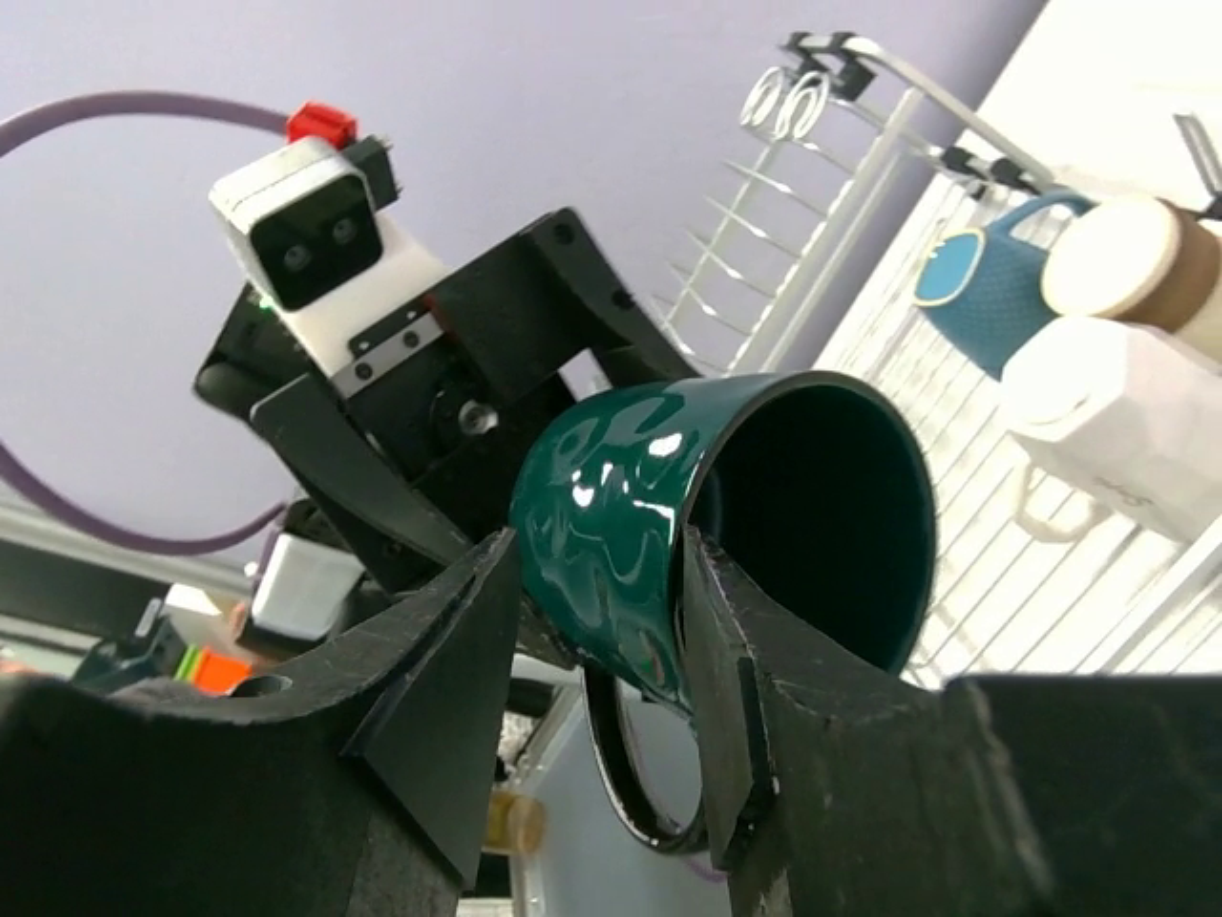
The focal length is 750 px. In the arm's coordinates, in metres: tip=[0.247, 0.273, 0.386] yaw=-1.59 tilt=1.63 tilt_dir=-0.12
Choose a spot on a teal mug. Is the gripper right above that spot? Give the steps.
Teal mug: pixel (795, 469)
Going straight down, the gripper lands at: (646, 564)
Gap right in the picture ≈ -0.007 m, ignoring height (the point only appears right of the landing spot because of the viewpoint)
Gap up in the picture ≈ 0.064 m
Picture right, in the arm's axes = (cos(yaw), sin(yaw)) = (cos(-1.59), sin(-1.59)) = (-0.019, -1.000)
Picture up, in the arm's axes = (-sin(yaw), cos(yaw)) = (1.000, -0.019)
Move = gap right * picture right + gap up * picture up = -0.007 * (-0.019, -1.000) + 0.064 * (1.000, -0.019) = (0.064, 0.006) m
Goal = tip + move = (0.247, 0.273) + (0.064, 0.006) = (0.311, 0.279) m
Distance to move = sqrt(0.064^2 + 0.006^2) = 0.064 m
Lined up (within 0.02 m)? 0.064 >= 0.02, so no
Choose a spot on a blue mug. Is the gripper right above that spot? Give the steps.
Blue mug: pixel (978, 285)
Going straight down, the gripper lands at: (646, 564)
Gap right in the picture ≈ 0.014 m
Gap up in the picture ≈ 0.273 m
Picture right, in the arm's axes = (cos(yaw), sin(yaw)) = (cos(-1.59), sin(-1.59)) = (-0.019, -1.000)
Picture up, in the arm's axes = (-sin(yaw), cos(yaw)) = (1.000, -0.019)
Move = gap right * picture right + gap up * picture up = 0.014 * (-0.019, -1.000) + 0.273 * (1.000, -0.019) = (0.273, -0.019) m
Goal = tip + move = (0.247, 0.273) + (0.273, -0.019) = (0.520, 0.254) m
Distance to move = sqrt(0.273^2 + (-0.019)^2) = 0.274 m
Lined up (within 0.02 m)? 0.274 >= 0.02, so no
